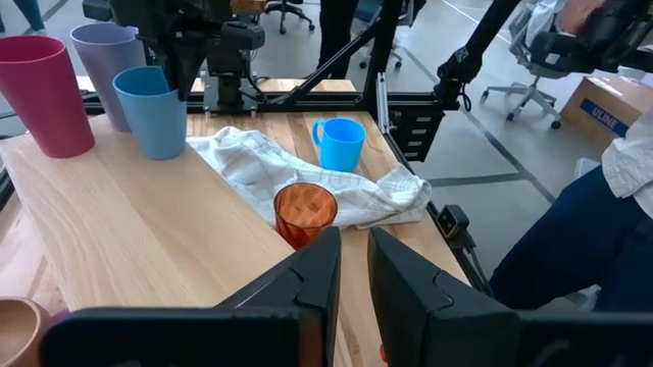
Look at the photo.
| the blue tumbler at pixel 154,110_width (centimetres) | 7 |
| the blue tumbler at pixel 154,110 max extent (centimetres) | 12 |
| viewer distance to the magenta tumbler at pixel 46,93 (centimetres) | 37 |
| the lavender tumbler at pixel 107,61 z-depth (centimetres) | 40 |
